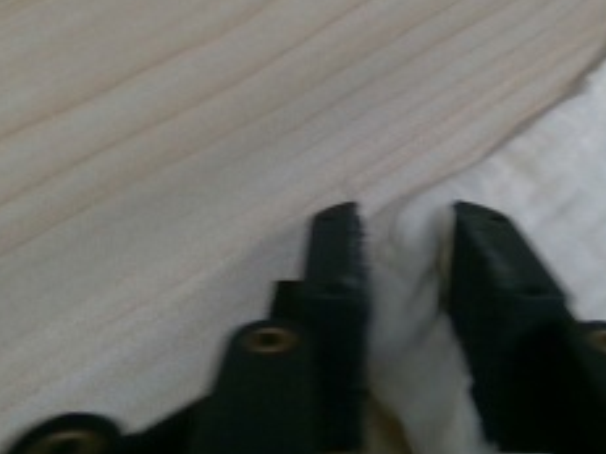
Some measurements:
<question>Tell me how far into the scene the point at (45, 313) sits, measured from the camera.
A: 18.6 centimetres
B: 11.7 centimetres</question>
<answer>B</answer>
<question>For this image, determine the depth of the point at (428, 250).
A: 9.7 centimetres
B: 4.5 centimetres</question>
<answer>A</answer>
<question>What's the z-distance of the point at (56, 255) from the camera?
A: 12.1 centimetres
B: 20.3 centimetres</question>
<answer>A</answer>
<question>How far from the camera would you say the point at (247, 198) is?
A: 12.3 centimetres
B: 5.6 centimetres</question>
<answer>A</answer>
